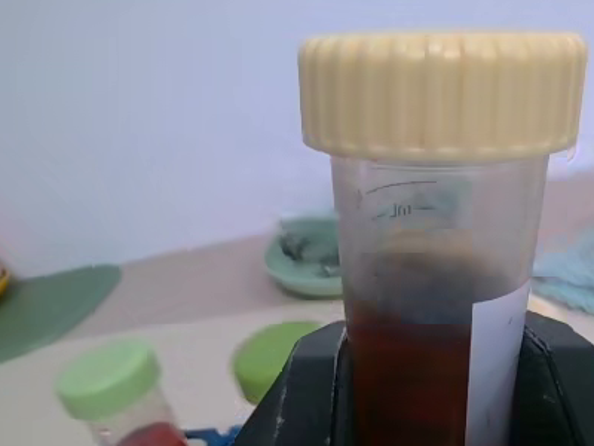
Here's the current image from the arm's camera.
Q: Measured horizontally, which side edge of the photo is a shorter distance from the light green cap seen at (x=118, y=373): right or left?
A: Left.
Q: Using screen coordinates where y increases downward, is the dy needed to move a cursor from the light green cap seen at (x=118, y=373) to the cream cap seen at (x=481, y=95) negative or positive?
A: Negative.
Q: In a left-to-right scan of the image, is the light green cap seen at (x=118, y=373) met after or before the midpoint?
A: Before.
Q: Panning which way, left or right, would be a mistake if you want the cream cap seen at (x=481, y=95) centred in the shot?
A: Left.
